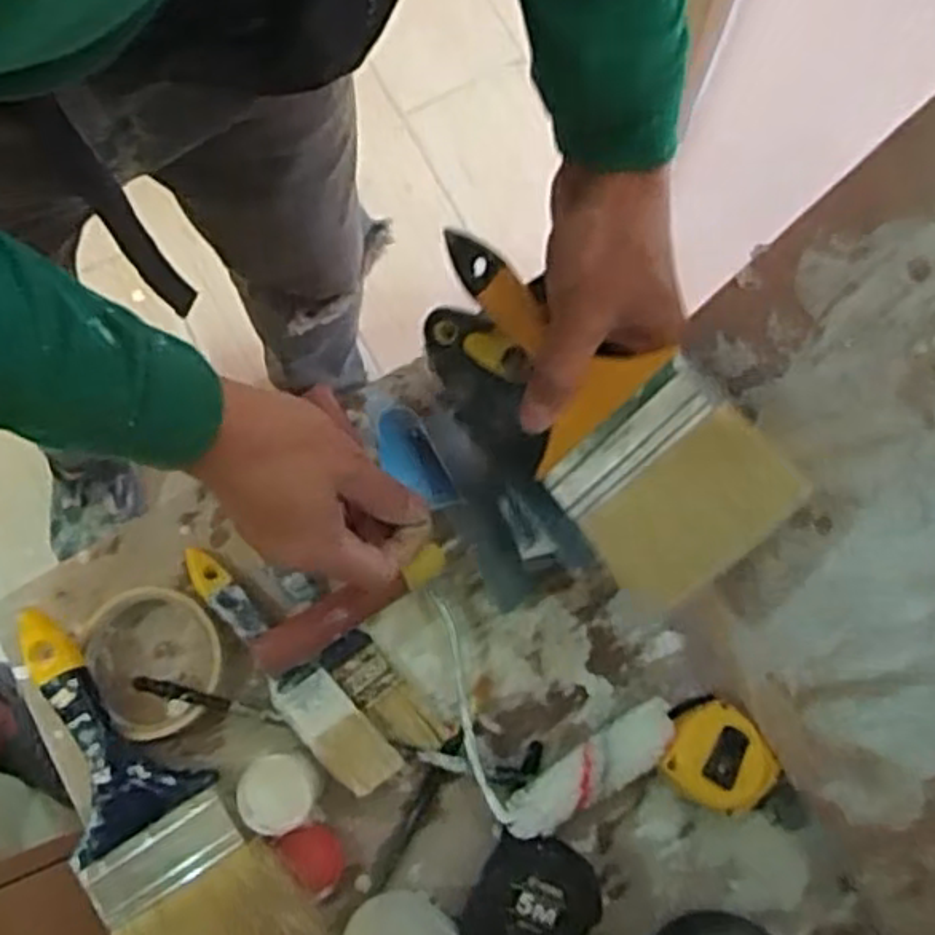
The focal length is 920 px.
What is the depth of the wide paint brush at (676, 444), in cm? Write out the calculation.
Opposite edges: (443, 231), (758, 546)
True size parallel to the image plane ≈ 22.5 cm
Apparent size = sqrt((758 - 443)^2 + (546 - 231)^2) = 445 px
Depth = focal length * true size / apparent size = 920 * 22.5 / 445 = 46.5 cm
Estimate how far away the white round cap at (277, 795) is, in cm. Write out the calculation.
Opposite edges: (275, 753), (275, 838)
True size parallel to the image plane ≈ 4.5 cm
Apparent size = 838 - 753 = 85 px
Depth = focal length * true size / apparent size = 920 * 4.5 / 85 = 48.7 cm
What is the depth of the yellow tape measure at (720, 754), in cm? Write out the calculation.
Opposite edges: (658, 767), (781, 768)
True size parallel to the image plane ≈ 7.1 cm
Apparent size = sqrt((781 - 658)^2 + (768 - 767)^2) = 123 px
Depth = focal length * true size / apparent size = 920 * 7.1 / 123 = 53.1 cm
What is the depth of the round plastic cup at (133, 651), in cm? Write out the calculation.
Opposite edges: (126, 591), (188, 726)
True size parallel to the image plane ≈ 9.2 cm
Apparent size = sqrt((188 - 126)^2 + (726 - 591)^2) = 149 px
Depth = focal length * true size / apparent size = 920 * 9.2 / 149 = 56.8 cm
